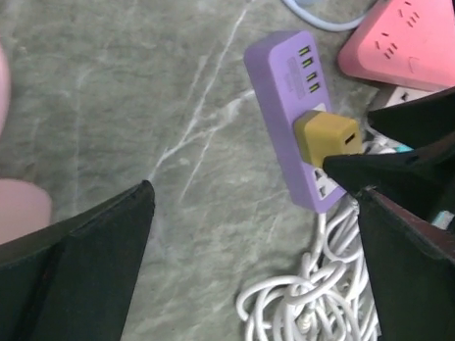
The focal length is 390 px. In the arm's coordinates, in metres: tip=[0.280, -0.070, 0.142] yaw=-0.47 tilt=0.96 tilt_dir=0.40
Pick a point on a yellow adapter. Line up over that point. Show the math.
Yellow adapter: pixel (325, 134)
Spot straight below the gripper: (123, 144)
Gap right in the image: about 0.119 m
Gap up in the image: about 0.002 m
Image right, in the arm's axes = (cos(yaw), sin(yaw)) = (cos(-0.47), sin(-0.47)) = (0.892, -0.453)
Image up, in the arm's axes = (-sin(yaw), cos(yaw)) = (0.453, 0.892)
Move = gap right * image right + gap up * image up = 0.119 * (0.892, -0.453) + 0.002 * (0.453, 0.892) = (0.107, -0.052) m
New position = tip + move = (0.280, -0.070) + (0.107, -0.052) = (0.387, -0.122) m
Distance to move = sqrt(0.107^2 + (-0.052)^2) = 0.119 m
Lined up to begin with (within 0.02 m)? 0.119 >= 0.02, so no
